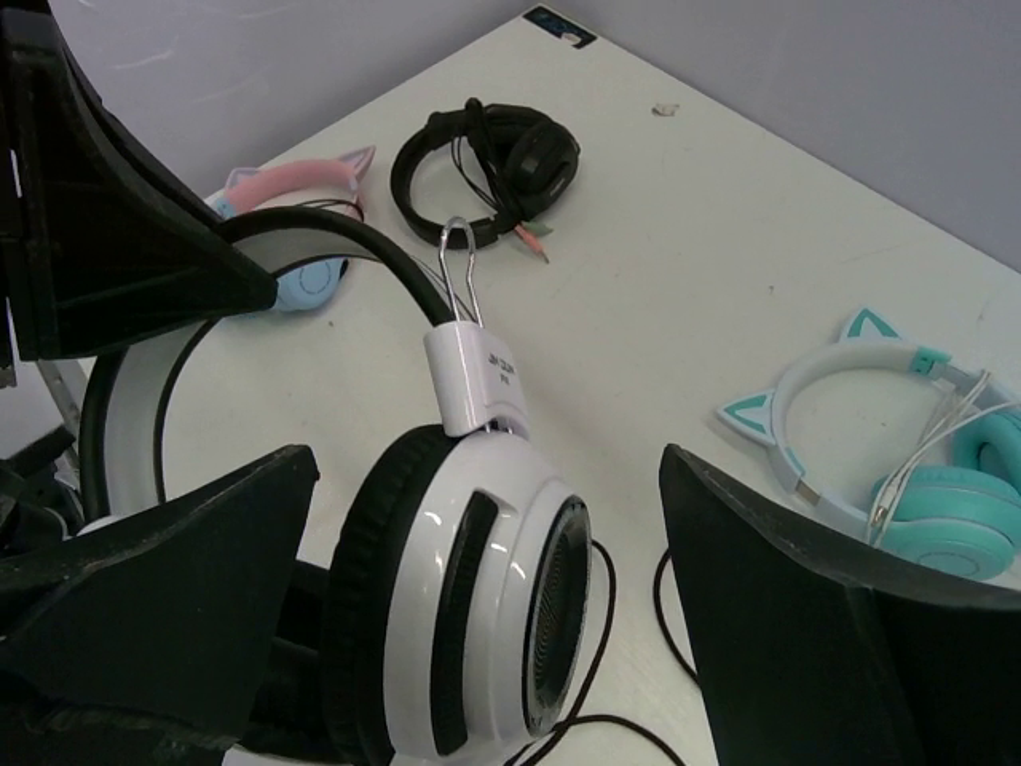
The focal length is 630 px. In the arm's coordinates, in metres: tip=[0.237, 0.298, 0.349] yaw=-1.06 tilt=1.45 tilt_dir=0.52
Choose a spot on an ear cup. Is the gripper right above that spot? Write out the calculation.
Ear cup: at (374, 535)
Going straight down, the gripper lands at: (491, 485)
Offset right in the picture ≈ -0.028 m
Offset up in the picture ≈ -0.014 m
Picture right, in the arm's axes = (cos(yaw), sin(yaw)) = (cos(-1.06), sin(-1.06)) = (0.489, -0.872)
Picture up, in the arm's axes = (-sin(yaw), cos(yaw)) = (0.872, 0.489)
Move = offset right × picture right + offset up × picture up = -0.028 × (0.489, -0.872) + (-0.014) × (0.872, 0.489) = (-0.026, 0.018) m
New position = tip + move = (0.237, 0.298) + (-0.026, 0.018) = (0.211, 0.316) m
Length of the move = √((-0.026)² + 0.018²) = 0.032 m
Lined up (within 0.02 m)? 0.032 ≥ 0.02, so no
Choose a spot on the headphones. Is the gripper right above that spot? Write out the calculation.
Headphones: at (954, 525)
Going straight down, the gripper lands at: (491, 485)
Offset right in the picture ≈ 0.257 m
Offset up in the picture ≈ 0.072 m, after correcting for the viewing angle (in raw pixels, the point is below the landing spot)
Picture right, in the arm's axes = (cos(yaw), sin(yaw)) = (cos(-1.06), sin(-1.06)) = (0.489, -0.872)
Picture up, in the arm's axes = (-sin(yaw), cos(yaw)) = (0.872, 0.489)
Move = offset right × picture right + offset up × picture up = 0.257 × (0.489, -0.872) + 0.072 × (0.872, 0.489) = (0.188, -0.189) m
New position = tip + move = (0.237, 0.298) + (0.188, -0.189) = (0.425, 0.109) m
Length of the move = √(0.188² + (-0.189)²) = 0.267 m
Lined up (within 0.02 m)? 0.267 ≥ 0.02, so no
